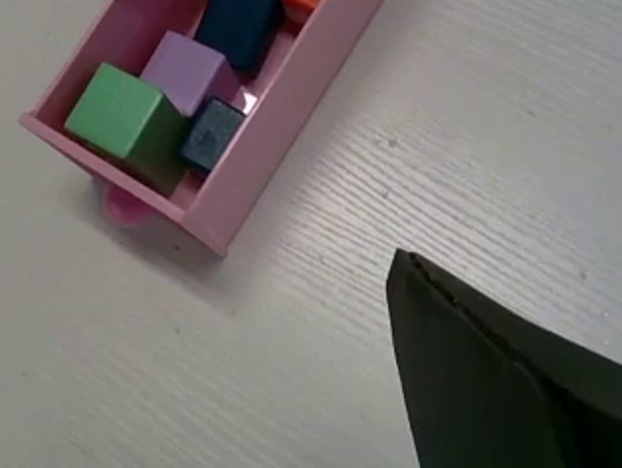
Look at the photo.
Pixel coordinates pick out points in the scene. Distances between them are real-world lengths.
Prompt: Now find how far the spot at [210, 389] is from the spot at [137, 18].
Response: About 15.3 cm.

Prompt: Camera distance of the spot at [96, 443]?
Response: About 31.8 cm.

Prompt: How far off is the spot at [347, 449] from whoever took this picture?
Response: About 31.0 cm.

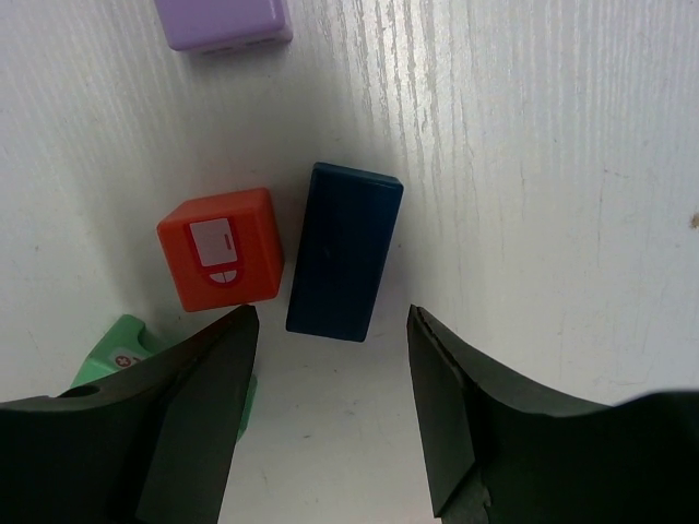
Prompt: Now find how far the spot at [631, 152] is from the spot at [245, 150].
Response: About 13.4 cm.

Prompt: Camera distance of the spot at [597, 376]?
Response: About 18.7 cm.

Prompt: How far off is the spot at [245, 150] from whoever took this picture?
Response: About 14.3 cm.

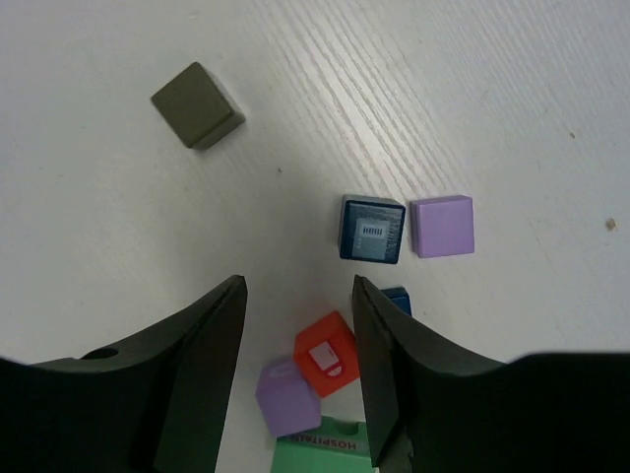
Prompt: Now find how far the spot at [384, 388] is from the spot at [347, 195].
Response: About 13.1 cm.

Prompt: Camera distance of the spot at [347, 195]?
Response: About 20.4 cm.

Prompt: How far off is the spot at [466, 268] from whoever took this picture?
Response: About 22.1 cm.

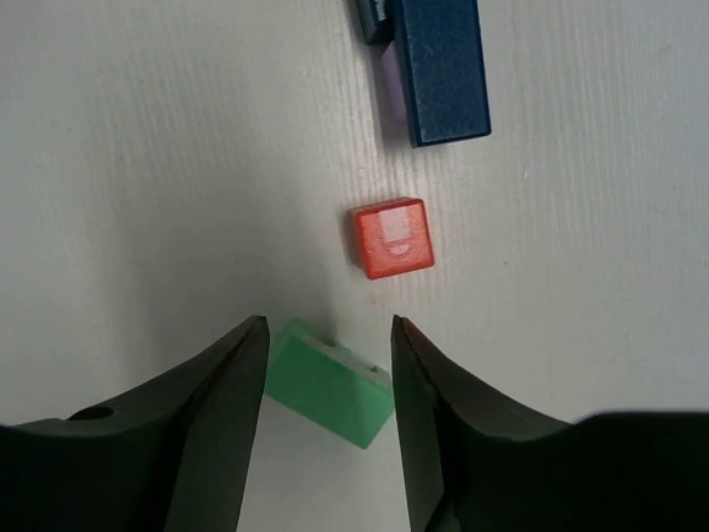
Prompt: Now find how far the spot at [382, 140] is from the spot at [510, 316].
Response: About 10.9 cm.

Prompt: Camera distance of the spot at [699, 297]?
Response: About 25.2 cm.

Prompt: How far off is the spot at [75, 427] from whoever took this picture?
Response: About 6.6 cm.

